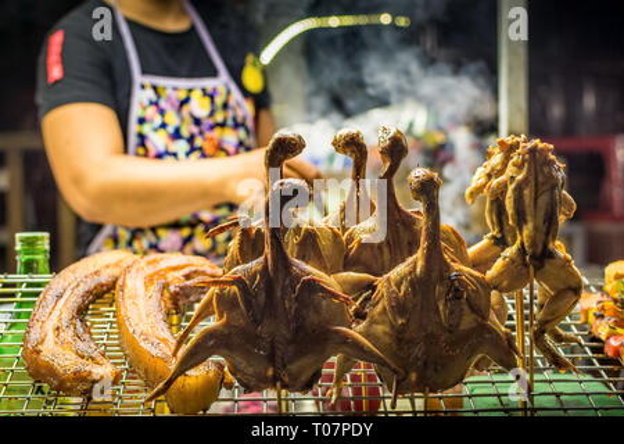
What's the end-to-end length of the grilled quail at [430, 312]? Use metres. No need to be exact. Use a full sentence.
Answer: Measured along its longest side, the grilled quail at [430, 312] is about 0.15 m.
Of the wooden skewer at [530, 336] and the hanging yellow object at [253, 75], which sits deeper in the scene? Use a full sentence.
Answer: Between the wooden skewer at [530, 336] and the hanging yellow object at [253, 75], the greater distance from the camera belongs to the hanging yellow object.
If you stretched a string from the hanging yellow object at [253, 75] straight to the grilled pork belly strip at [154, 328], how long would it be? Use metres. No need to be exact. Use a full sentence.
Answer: The estimated distance from the grilled pork belly strip at [154, 328] to the hanging yellow object at [253, 75] is 0.59 m.
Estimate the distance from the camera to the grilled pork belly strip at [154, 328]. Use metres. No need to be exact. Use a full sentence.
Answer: The distance from the camera to the grilled pork belly strip at [154, 328] is 0.89 m.
